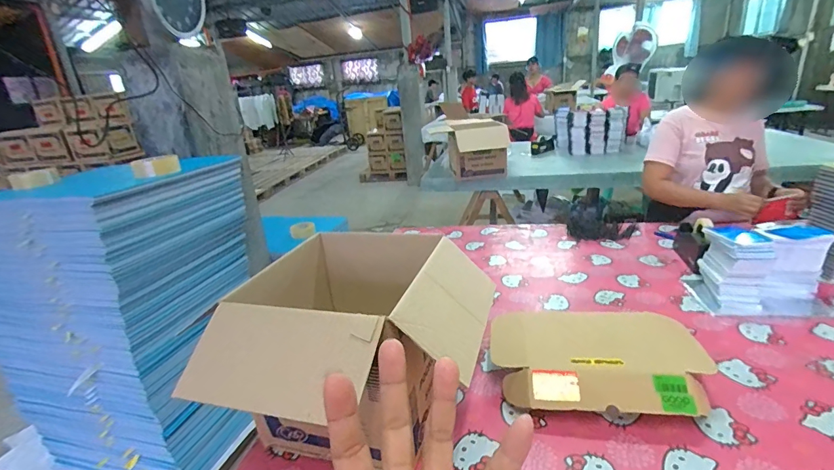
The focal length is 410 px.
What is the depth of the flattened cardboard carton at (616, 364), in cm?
78.1
